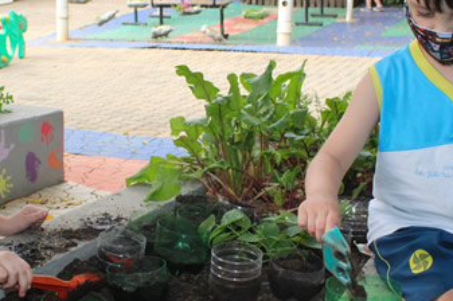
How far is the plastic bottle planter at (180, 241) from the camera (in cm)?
267.2
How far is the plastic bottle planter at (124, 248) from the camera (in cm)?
256.4
